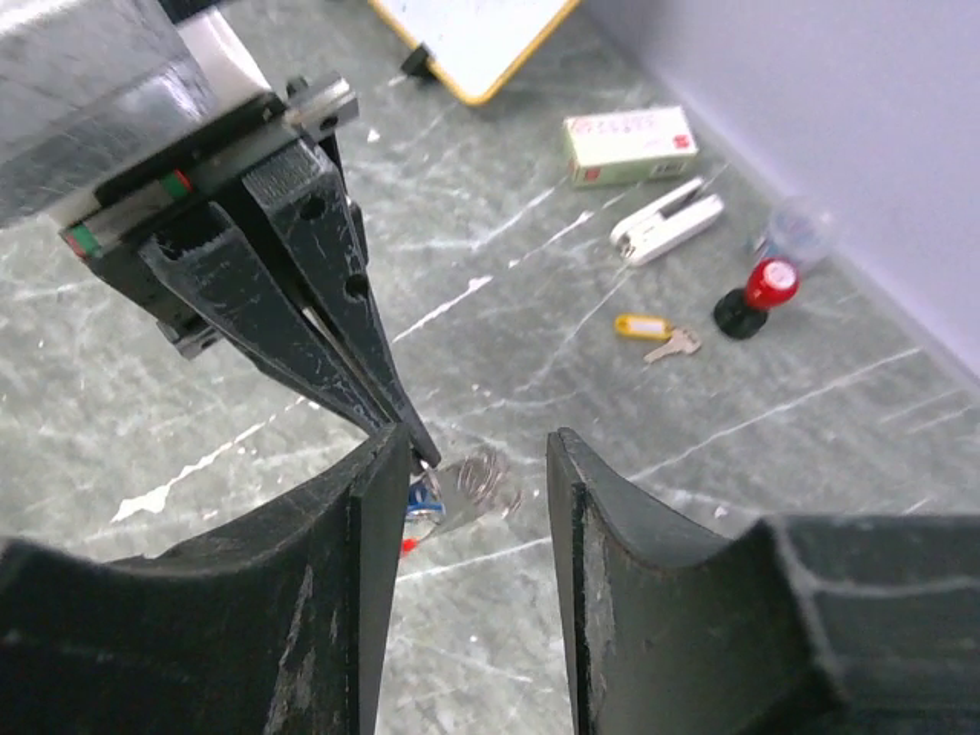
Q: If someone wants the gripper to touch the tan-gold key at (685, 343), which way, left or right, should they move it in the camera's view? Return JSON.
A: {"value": "right"}
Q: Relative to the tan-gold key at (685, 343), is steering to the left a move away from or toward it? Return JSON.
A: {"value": "away from"}
